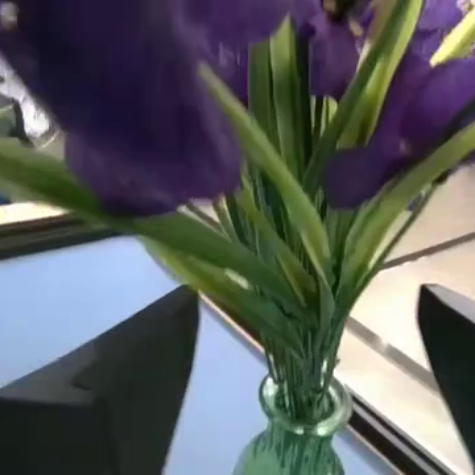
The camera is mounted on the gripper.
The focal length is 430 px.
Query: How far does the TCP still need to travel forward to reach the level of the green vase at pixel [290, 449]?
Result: Roughly 7.3 centimeters ahead of the tips.
